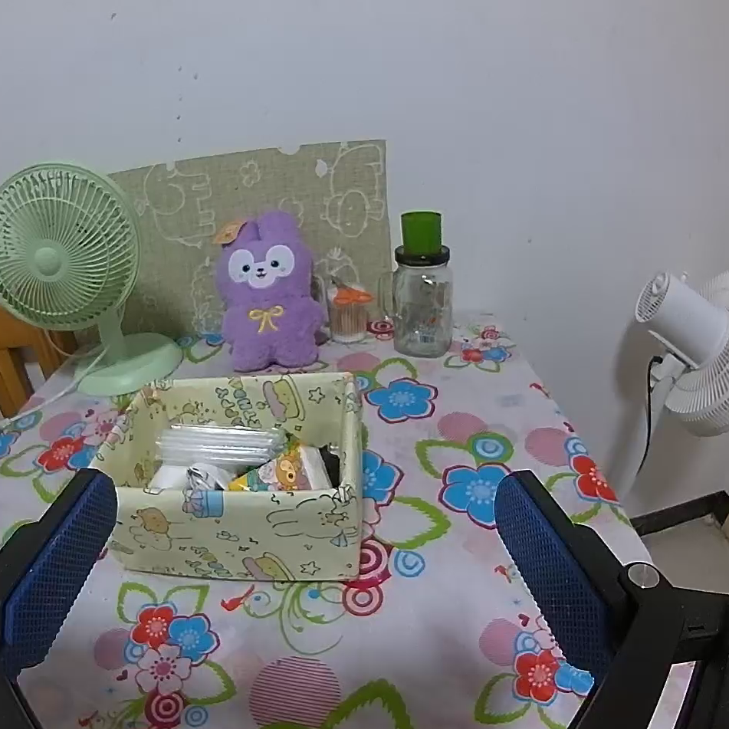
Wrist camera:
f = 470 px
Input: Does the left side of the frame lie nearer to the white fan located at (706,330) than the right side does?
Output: No.
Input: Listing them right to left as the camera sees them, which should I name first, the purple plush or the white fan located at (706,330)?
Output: The white fan.
